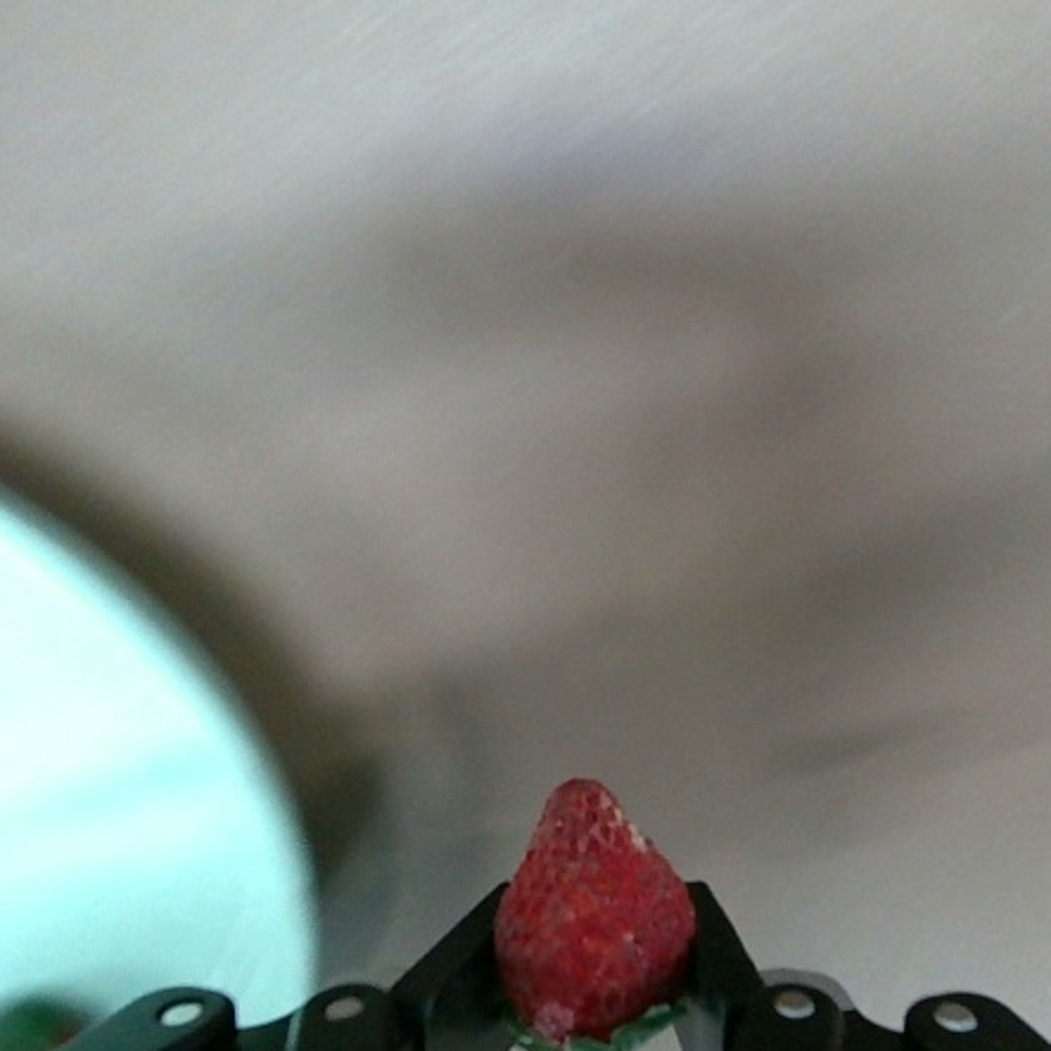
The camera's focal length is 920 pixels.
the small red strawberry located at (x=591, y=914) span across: 0.027 meters
